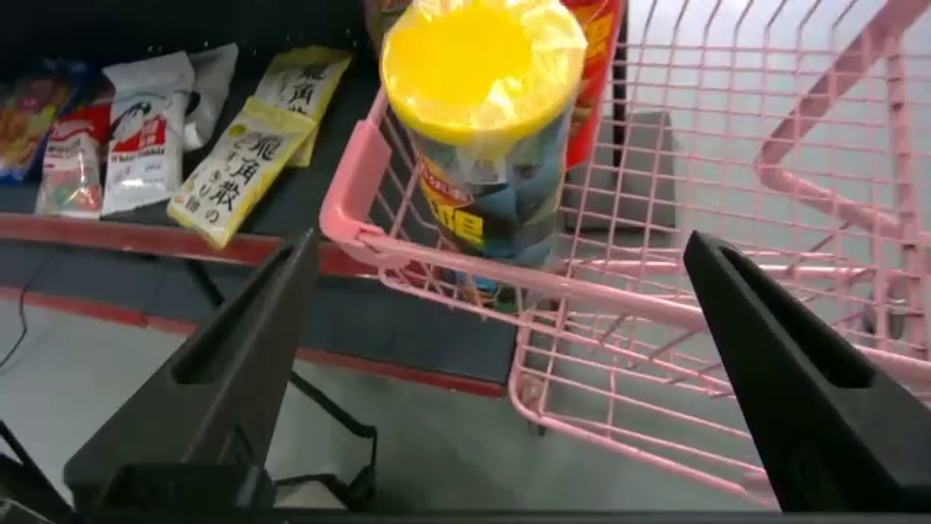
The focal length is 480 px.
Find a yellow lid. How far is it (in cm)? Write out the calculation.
Location: (483, 57)
Edge pixels: (381, 72), (581, 72)
Apparent span = 581 - 381 = 200 px
Actual span ≈ 6.8 cm
Depth = focal length · actual span / apparent span = 480 · 6.8 / 200 = 16.3 cm
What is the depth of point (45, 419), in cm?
123.6
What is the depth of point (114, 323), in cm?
129.4
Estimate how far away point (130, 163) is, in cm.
65.4
